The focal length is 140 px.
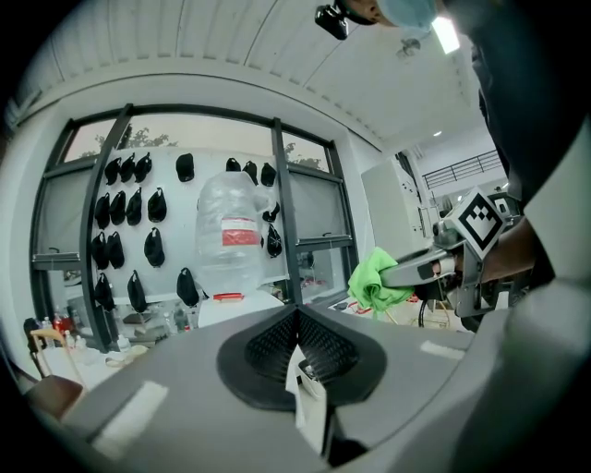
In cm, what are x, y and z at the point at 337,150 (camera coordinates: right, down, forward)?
(62.3, -125.8, 181.5)

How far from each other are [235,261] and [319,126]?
6.541 feet

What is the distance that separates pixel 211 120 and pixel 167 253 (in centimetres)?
137.7

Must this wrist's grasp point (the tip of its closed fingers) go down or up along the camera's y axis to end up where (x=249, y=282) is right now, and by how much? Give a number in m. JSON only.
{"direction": "down", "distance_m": 0.117}

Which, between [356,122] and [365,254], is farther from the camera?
[356,122]

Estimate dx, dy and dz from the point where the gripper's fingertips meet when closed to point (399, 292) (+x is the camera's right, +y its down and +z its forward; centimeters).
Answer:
(13.7, 2.6, 5.0)

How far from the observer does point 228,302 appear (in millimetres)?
438

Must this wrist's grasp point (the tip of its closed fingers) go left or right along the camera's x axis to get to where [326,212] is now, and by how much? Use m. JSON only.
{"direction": "right", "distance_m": 0.347}

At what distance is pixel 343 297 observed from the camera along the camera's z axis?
151.0cm

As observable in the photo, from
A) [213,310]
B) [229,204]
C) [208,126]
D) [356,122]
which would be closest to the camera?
[213,310]

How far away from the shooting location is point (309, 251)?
143.8 cm

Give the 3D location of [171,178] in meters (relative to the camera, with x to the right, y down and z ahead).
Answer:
(-0.994, -0.458, 0.857)

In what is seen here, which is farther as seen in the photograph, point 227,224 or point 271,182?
point 271,182

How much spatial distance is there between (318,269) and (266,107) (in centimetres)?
190.8

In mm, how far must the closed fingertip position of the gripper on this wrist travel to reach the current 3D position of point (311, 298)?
1411

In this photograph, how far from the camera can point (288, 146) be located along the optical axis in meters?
1.525

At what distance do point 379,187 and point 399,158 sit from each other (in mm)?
2840

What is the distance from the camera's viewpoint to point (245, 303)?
1.460ft

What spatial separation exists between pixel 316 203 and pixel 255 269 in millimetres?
1147

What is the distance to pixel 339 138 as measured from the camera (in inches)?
69.22

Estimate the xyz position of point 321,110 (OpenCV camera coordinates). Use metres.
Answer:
(0.340, -1.595, 1.405)

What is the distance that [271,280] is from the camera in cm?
117.6

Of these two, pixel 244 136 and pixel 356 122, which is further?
pixel 356 122

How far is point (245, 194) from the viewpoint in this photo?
51.1 centimetres

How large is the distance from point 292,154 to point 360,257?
149.0 cm

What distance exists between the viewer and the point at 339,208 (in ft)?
5.487

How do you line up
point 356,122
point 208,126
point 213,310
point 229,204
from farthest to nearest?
point 356,122
point 208,126
point 229,204
point 213,310
